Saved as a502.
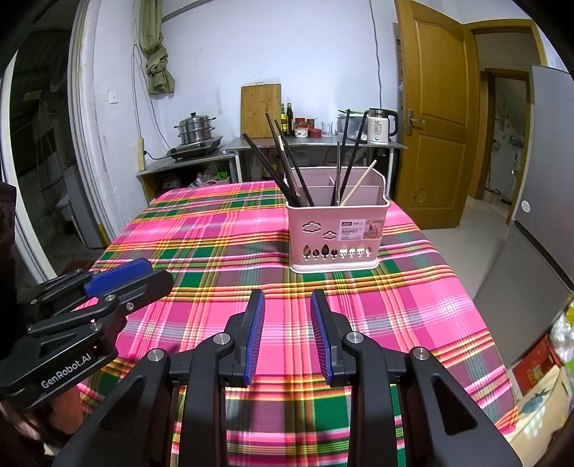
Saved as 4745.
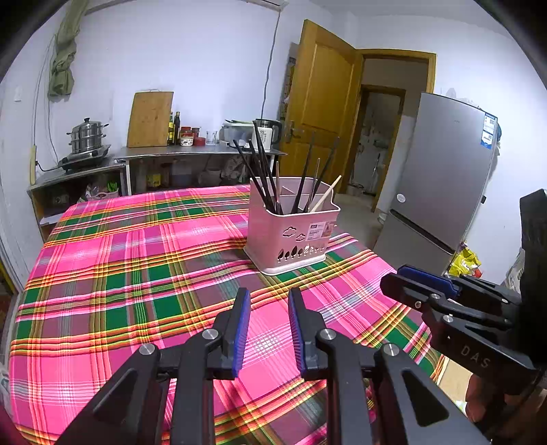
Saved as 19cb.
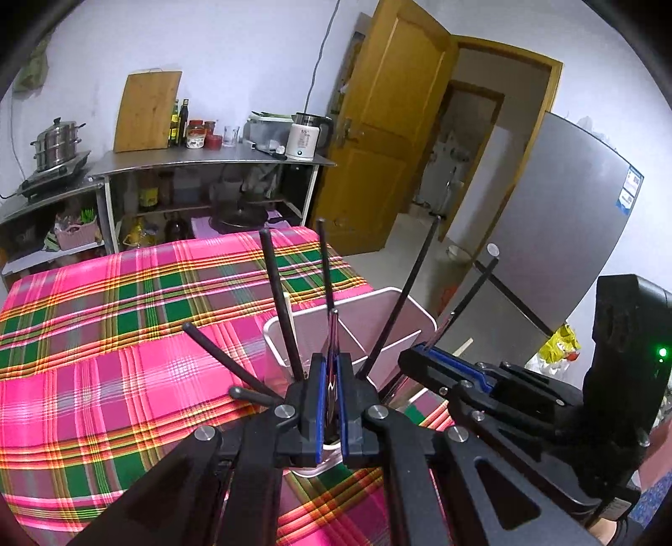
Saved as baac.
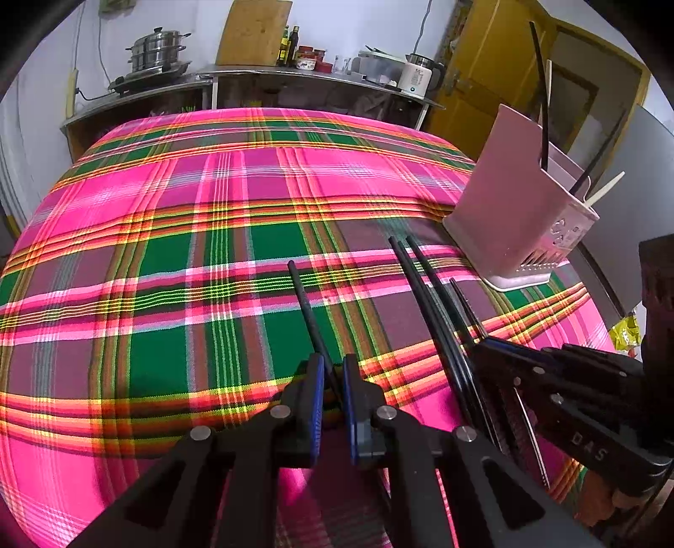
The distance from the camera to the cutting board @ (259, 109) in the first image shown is 1.46 m.
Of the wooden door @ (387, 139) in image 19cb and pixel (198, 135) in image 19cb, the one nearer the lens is pixel (198, 135) in image 19cb.
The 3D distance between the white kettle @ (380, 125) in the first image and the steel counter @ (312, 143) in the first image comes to 0.45 m.
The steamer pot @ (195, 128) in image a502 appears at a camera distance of 1.28 m.
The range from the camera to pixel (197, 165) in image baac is 0.21 m.
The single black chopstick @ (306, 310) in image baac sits 0.15 m from the camera.
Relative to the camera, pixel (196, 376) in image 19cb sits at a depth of 0.26 m.
